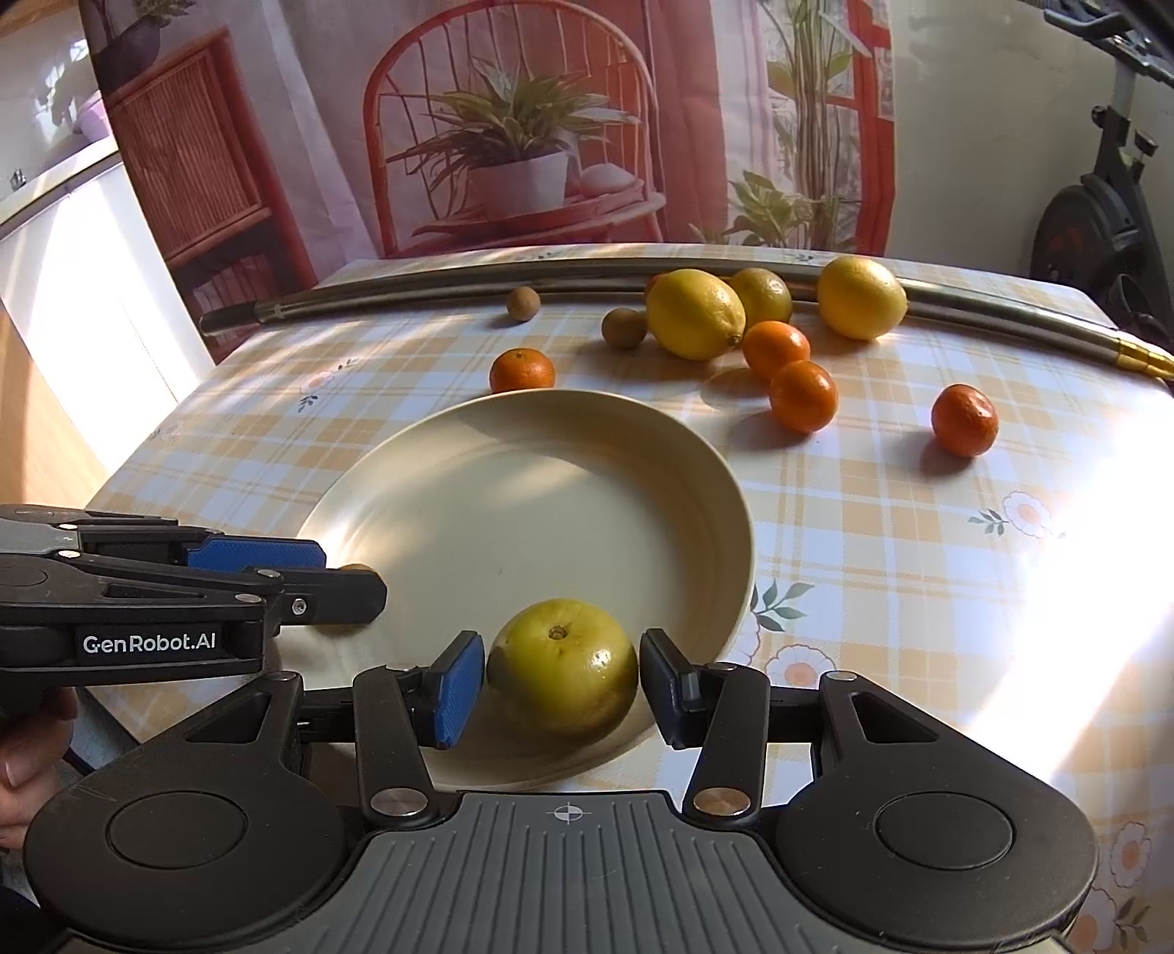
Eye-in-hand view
In terms of distance to the camera, between the yellow-green round fruit at x=560, y=664 and the smaller orange at x=772, y=346 the larger belongs to the smaller orange.
By my estimate, the mandarin at x=805, y=398 is 25.0 centimetres from the camera.
From the image, the width of the yellow-green round fruit at x=560, y=664 is estimated at 3.8 centimetres.
The actual distance between the smaller orange at x=772, y=346 and the yellow-green round fruit at x=560, y=664 is close to 23.3 centimetres.
